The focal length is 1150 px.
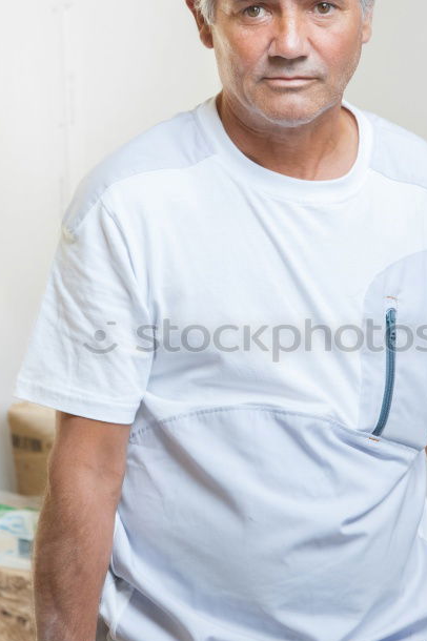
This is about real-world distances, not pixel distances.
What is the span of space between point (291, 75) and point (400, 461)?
0.49m

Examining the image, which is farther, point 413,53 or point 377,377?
point 413,53

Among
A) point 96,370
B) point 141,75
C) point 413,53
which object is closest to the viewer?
point 96,370

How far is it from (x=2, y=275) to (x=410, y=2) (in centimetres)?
175

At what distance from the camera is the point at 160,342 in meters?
1.30

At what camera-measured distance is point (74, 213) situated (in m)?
1.30

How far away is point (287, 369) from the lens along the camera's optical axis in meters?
1.32

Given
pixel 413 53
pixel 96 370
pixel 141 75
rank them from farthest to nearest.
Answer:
pixel 141 75
pixel 413 53
pixel 96 370

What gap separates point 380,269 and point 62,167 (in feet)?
7.61

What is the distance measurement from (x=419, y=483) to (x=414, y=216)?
13.6 inches

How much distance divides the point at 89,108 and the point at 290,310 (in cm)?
225

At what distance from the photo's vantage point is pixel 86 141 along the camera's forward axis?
3.46 metres

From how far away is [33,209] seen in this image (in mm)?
3668

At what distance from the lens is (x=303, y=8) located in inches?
51.4

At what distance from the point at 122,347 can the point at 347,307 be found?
274 millimetres

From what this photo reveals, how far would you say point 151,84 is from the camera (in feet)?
10.5

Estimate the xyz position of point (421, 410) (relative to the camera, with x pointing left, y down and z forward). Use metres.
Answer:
(-0.26, 0.11, 1.42)

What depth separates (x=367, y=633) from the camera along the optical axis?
1.39 meters

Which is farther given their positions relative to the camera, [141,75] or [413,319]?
[141,75]

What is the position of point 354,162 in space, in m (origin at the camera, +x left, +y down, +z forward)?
(-0.17, -0.19, 1.40)

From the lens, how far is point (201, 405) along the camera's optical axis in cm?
131

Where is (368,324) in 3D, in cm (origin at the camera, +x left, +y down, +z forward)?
(-19, 0, 136)

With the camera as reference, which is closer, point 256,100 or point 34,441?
point 256,100
